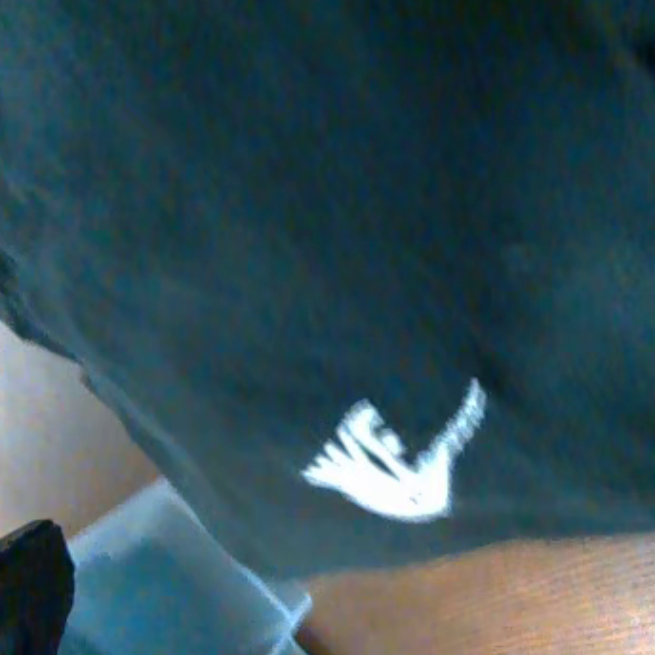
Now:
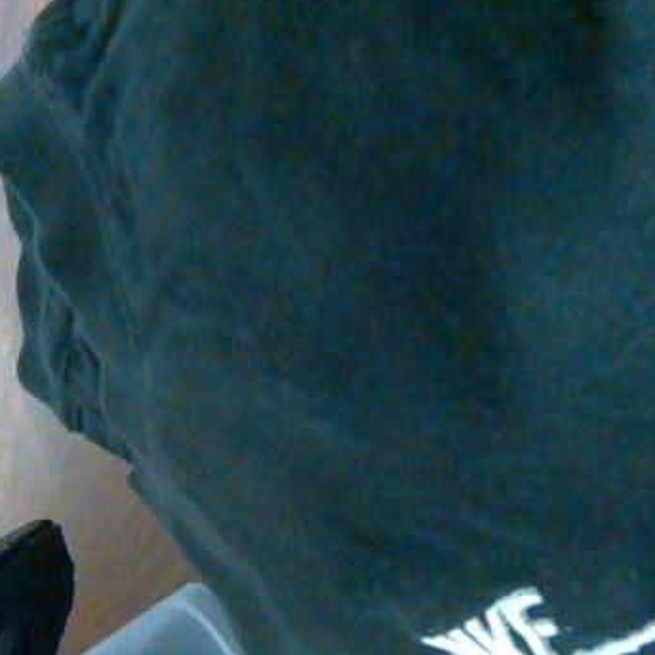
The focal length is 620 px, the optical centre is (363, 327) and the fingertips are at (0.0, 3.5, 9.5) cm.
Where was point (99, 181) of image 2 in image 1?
out of view
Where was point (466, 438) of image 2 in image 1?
[286, 273]
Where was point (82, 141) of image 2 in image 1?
out of view
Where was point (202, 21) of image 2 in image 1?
out of view
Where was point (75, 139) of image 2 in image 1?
out of view
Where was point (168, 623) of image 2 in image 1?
[157, 510]
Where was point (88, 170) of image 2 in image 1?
out of view
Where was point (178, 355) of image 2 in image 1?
[63, 239]
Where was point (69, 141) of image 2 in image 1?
out of view
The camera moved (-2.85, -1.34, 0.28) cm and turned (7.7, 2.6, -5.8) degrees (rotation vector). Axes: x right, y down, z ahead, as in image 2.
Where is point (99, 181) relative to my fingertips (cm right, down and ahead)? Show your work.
Match in image 1: out of view, so can't triangulate
Depth by eye ≈ 10.5 cm
Right of the camera = (x − centre x) × depth / focal length = (99 − 363) × 10.5 / 620 = -4.5 cm
Down from the camera = (y − centre y) × depth / focal length = (181 − 327) × 10.5 / 620 = -2.5 cm
From the fingertips = (right, down, depth) − fingertips = (-4.5, -2.5, 10.5) − (0.0, 3.5, 9.5) = (-4.5, -6.0, 1.0) cm
If I closed now, would that point be between the fingertips? no
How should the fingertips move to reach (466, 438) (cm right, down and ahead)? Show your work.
Match in image 1: (286, 273)
Lens distortion: small
Without the rotation = (286, 273) rotated by (-7.7, -2.6, 5.8) degrees = (259, 347)
Disparity in x = 259 − 466 = -207 px
Pixels from centre = 259 − 363 = -104 px
Depth = (focal length × move right − pixels from centre × move ahead) / disparity = (620 × (-2.85) − (-104) × 0.28) / (-207) = (-1767 − (-29.12)) / (-207) = -1737.88 / (-207) = 8.4 cm
Right of the camera = (x − centre x) × depth / focal length = (466 − 363) × 8.4 / 620 = 1.4 cm
Down from the camera = (y − centre y) × depth / focal length = (438 − 327) × 8.4 / 620 = 1.5 cm
From the fingertips = (right, down, depth) − fingertips = (1.4, 1.5, 8.4) − (0.0, 3.5, 9.5) = (1.4, -2.0, -1.1) cm
If I closed now, would that point be between the fingertips? no
